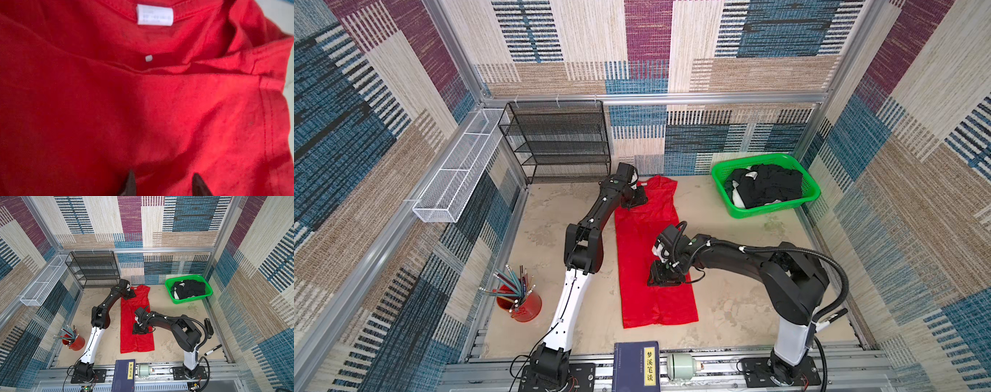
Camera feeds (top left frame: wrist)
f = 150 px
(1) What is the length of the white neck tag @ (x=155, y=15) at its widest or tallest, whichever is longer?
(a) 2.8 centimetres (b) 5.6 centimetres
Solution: a
